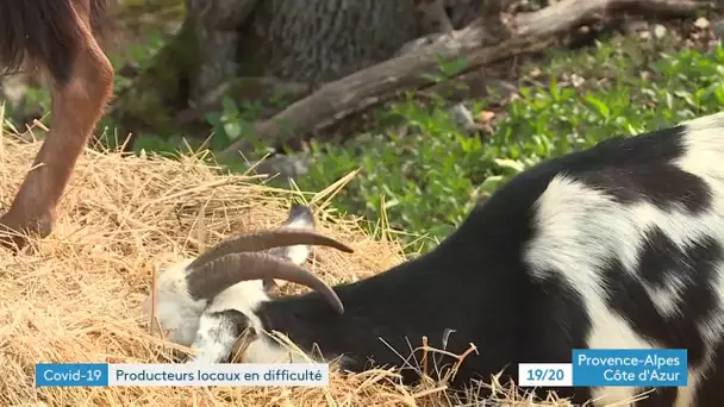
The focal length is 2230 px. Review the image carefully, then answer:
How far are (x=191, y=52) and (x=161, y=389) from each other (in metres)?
8.82

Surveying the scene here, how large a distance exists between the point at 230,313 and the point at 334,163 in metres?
5.33

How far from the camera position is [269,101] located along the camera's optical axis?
44.9 feet

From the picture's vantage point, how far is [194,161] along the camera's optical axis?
8844 millimetres

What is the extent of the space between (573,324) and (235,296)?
0.90 metres

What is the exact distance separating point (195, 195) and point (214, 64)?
6.01 metres

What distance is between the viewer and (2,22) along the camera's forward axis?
705 centimetres

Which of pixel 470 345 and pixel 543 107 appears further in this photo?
pixel 543 107

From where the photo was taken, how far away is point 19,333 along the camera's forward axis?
583 cm

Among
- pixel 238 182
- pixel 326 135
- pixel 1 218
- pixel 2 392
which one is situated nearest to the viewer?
pixel 2 392

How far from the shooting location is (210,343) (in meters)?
5.74

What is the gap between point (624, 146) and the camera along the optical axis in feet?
21.7

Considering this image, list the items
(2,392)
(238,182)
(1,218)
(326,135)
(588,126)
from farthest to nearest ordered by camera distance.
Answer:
(326,135) > (588,126) > (238,182) > (1,218) > (2,392)

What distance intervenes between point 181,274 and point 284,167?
5.65m

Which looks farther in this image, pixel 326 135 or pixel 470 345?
pixel 326 135

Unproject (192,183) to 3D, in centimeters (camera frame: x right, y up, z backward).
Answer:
(-64, 7, -847)

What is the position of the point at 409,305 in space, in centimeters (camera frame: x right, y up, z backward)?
(13, -28, -606)

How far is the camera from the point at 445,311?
604 centimetres

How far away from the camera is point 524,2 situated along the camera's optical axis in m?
13.5

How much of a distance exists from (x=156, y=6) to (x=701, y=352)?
13.2m

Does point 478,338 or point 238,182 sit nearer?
point 478,338

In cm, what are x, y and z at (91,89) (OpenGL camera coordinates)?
(-88, 37, -729)

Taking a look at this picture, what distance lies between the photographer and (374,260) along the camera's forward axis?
801 cm
